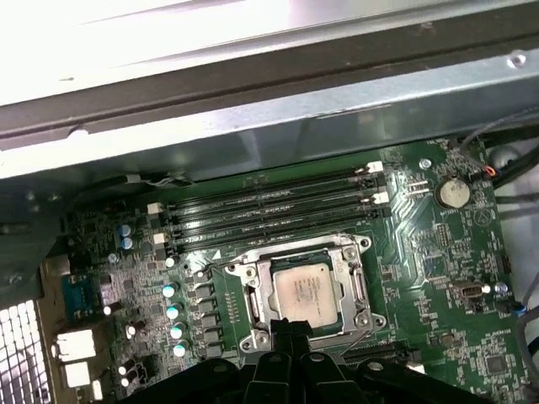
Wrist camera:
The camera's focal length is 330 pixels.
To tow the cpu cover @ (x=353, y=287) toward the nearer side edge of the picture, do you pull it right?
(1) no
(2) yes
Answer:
(2) yes
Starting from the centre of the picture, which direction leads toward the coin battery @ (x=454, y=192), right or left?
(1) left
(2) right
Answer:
(2) right
